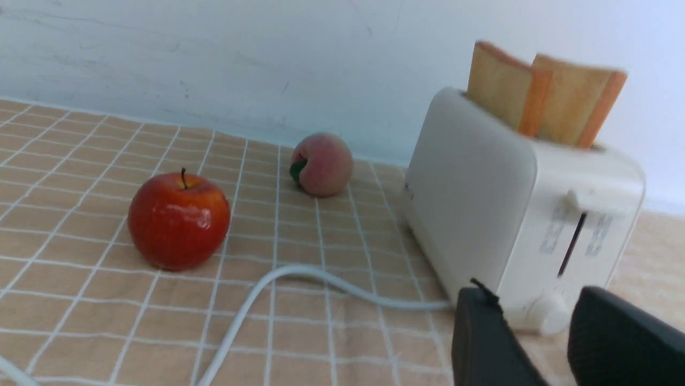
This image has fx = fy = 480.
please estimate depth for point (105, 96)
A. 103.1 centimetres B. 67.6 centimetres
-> B.
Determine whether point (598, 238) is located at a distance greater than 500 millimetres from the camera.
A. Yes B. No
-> B.
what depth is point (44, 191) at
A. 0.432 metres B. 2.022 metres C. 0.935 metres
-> A.
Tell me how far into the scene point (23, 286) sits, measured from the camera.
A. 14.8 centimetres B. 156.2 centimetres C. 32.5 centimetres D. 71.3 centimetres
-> C.
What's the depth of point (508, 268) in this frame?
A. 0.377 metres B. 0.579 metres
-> A.
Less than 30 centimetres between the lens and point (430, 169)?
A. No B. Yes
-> A.
